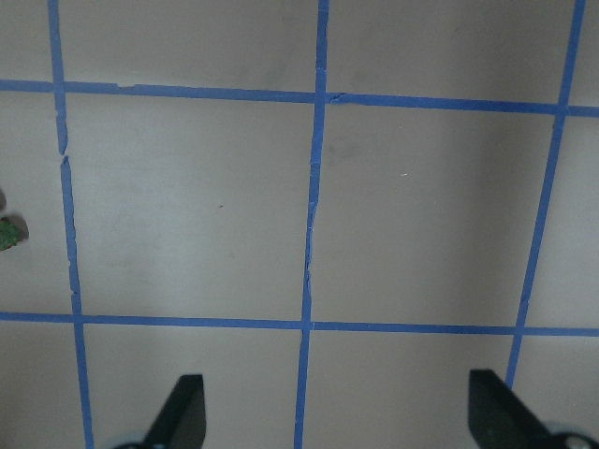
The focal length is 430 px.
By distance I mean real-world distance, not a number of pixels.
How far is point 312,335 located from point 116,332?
0.694ft

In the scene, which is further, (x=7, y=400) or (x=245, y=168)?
(x=7, y=400)

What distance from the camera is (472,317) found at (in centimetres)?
47.8

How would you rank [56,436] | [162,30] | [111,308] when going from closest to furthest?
[162,30] → [111,308] → [56,436]

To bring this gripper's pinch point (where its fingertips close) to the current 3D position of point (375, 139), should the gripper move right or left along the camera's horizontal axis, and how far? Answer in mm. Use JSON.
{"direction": "right", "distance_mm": 61}

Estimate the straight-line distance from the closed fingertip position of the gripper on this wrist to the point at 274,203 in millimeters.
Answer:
292

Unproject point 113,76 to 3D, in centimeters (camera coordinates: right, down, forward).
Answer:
(-17.4, -13.9, 40.3)

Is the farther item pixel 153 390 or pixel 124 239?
pixel 153 390

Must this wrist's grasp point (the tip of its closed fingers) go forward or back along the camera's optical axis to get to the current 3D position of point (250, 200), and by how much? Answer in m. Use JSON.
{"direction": "forward", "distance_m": 0.277}

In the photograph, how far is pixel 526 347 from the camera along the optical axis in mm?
489

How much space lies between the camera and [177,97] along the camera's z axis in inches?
16.13

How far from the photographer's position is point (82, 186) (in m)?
0.43

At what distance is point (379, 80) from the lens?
0.41 m

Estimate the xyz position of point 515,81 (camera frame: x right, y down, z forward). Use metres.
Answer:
(0.205, -0.138, 0.416)

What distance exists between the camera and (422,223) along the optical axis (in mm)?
449

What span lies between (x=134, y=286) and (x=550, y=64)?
1.538 feet

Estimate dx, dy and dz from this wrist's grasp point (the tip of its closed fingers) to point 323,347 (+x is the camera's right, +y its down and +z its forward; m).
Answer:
(0.013, 0.077, 0.321)

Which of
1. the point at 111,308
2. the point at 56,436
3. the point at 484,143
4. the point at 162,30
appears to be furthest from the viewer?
the point at 56,436

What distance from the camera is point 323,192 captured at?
437mm

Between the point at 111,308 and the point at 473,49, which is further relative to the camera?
the point at 111,308

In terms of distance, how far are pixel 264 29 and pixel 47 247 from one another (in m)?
0.30

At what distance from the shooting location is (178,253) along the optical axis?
1.471 ft

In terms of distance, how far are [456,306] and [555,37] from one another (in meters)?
0.28

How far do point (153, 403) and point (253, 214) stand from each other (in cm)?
24.9

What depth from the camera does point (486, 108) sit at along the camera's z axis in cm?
42.1

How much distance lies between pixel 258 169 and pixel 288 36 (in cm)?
12.6

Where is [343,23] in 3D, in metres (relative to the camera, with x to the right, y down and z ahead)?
(0.039, -0.185, 0.398)
